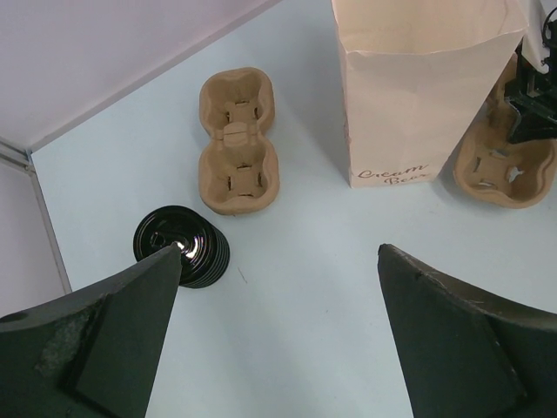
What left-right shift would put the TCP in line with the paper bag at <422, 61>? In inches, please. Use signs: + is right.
+3.8

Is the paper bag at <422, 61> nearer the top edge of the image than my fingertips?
yes

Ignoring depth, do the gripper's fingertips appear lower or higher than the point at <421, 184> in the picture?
lower

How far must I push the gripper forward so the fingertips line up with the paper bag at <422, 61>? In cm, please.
14.1

